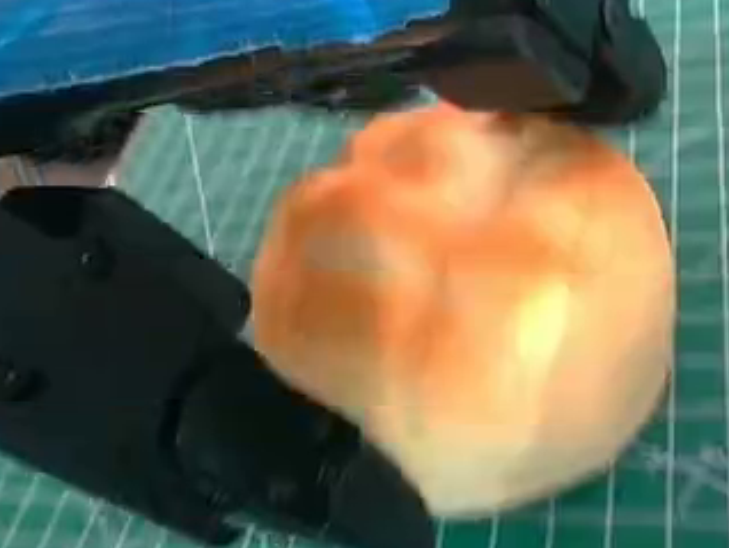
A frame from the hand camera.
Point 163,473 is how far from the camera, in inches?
About 4 in.
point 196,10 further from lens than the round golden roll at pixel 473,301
No.
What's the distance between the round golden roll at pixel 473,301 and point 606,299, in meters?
About 0.02 m.
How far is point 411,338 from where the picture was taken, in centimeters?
About 13 cm.
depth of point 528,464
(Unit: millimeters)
About 129 mm.
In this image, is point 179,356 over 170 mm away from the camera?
No.
